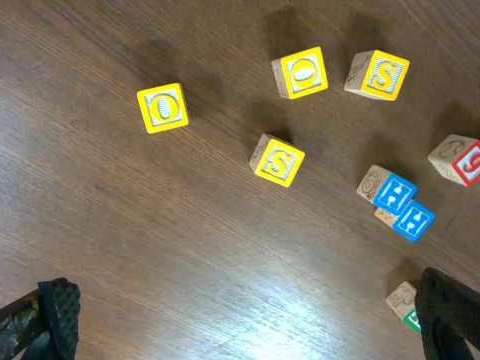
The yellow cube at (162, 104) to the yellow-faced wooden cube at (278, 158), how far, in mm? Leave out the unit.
94
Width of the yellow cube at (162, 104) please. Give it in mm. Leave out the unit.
30
